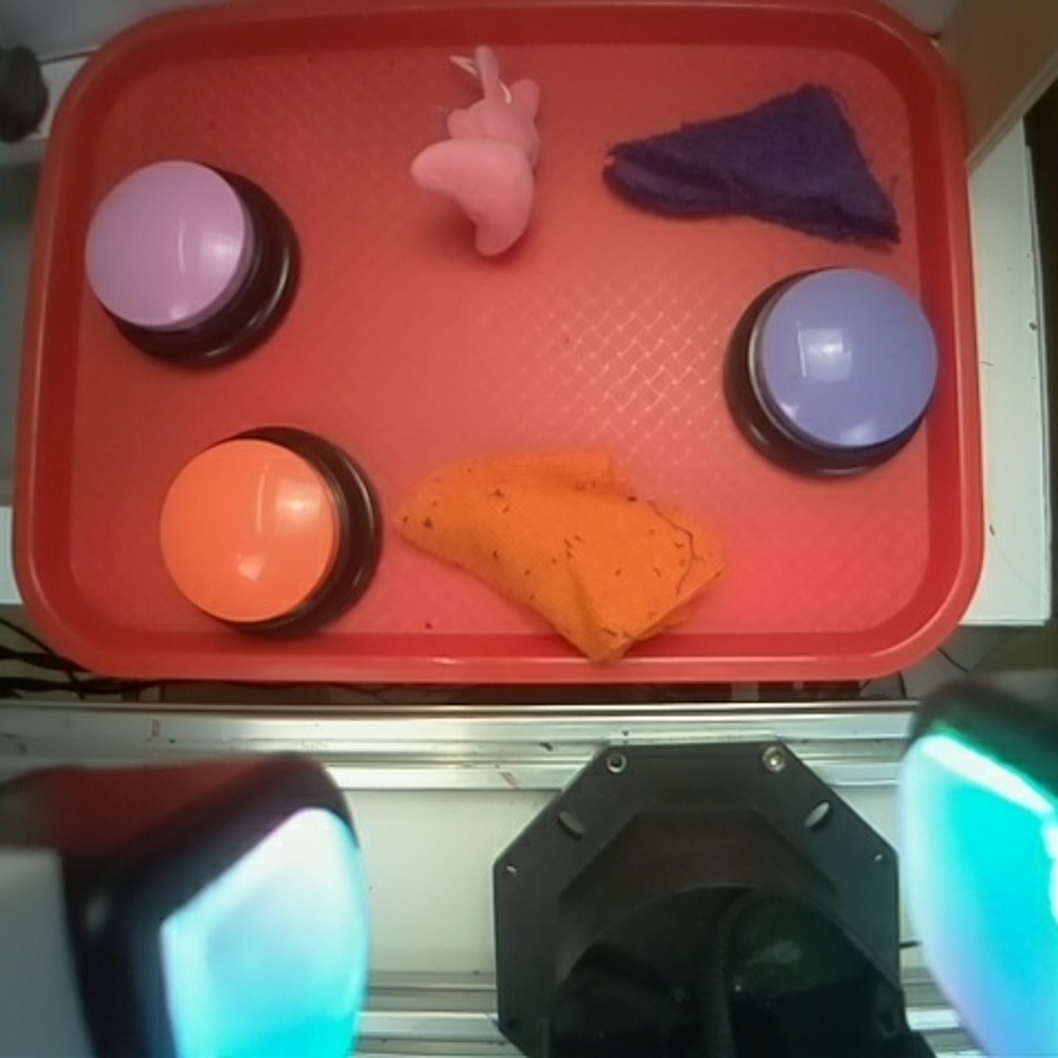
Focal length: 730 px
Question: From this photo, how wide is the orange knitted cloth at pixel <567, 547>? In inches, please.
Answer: Roughly 2.7 inches.

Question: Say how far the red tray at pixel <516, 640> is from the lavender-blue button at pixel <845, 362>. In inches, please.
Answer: Roughly 6.8 inches.

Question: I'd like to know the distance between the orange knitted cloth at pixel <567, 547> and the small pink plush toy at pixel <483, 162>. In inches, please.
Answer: Roughly 5.9 inches.

